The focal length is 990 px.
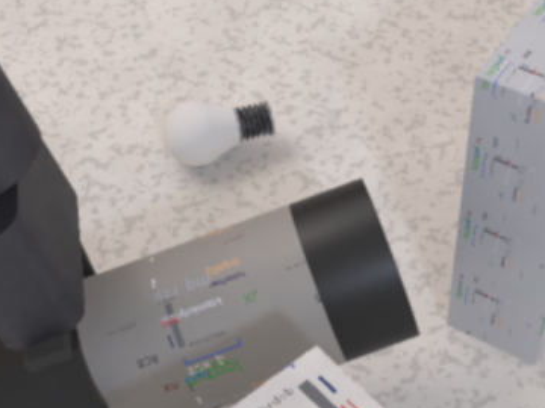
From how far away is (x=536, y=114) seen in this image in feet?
1.497

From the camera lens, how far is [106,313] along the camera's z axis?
1.590 ft

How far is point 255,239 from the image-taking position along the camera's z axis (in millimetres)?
488

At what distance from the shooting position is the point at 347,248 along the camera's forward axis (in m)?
0.472

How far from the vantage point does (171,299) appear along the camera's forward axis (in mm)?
480

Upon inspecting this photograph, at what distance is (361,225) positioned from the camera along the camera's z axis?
47.5 cm

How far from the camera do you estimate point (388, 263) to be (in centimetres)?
46.9

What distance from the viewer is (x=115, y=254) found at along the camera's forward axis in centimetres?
66.9
